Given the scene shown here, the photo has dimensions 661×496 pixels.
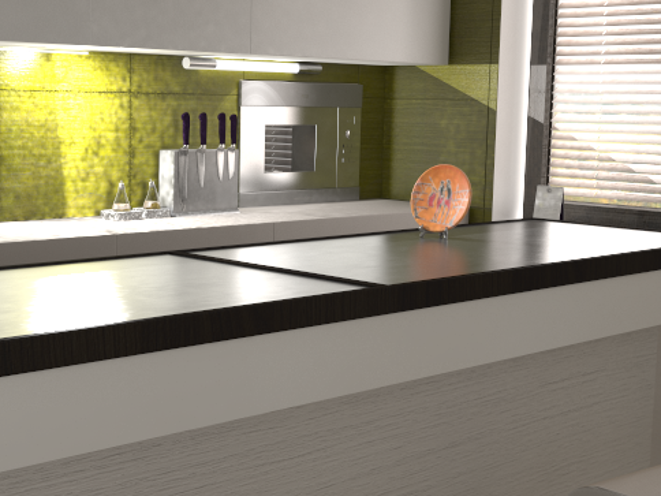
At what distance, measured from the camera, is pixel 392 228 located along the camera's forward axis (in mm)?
4428

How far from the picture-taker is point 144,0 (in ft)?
12.0

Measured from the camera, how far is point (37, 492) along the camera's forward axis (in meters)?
2.02

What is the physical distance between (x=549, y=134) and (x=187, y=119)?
1.48 meters

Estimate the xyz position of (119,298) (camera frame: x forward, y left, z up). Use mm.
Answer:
(2114, 372, -89)

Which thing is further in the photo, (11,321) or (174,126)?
(174,126)

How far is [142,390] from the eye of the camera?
6.25 feet

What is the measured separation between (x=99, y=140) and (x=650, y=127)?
77.7 inches

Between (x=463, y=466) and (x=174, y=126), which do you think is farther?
(x=174, y=126)

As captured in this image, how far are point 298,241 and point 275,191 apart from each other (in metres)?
1.57

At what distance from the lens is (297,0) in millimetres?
4137

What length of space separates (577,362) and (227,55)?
64.7 inches

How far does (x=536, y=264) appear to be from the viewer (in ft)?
8.98

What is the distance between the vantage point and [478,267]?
2664 mm

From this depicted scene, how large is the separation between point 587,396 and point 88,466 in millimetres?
1638

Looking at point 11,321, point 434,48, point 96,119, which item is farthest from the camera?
point 434,48

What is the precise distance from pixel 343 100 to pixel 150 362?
303cm

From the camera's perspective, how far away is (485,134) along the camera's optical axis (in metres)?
4.70

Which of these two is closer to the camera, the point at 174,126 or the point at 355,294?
the point at 355,294

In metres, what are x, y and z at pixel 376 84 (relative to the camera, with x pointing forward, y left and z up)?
(4.98, -0.18, 0.67)

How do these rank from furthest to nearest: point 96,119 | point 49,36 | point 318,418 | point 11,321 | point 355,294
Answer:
point 96,119, point 49,36, point 318,418, point 355,294, point 11,321

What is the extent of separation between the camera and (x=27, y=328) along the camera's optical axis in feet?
5.95

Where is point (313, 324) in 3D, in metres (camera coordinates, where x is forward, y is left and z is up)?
(2.17, 0.03, -0.14)
